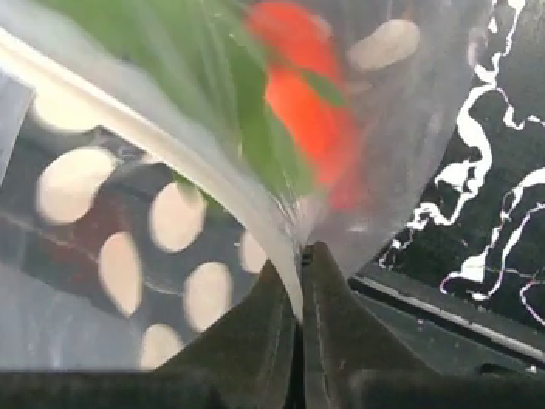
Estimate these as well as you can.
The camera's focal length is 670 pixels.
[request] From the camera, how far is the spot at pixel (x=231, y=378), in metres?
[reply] 0.078
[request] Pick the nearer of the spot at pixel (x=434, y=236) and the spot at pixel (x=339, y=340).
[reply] spot at pixel (x=339, y=340)
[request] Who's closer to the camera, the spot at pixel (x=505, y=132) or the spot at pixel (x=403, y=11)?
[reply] spot at pixel (x=403, y=11)
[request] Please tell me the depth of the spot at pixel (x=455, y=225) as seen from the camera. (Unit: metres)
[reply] 0.369
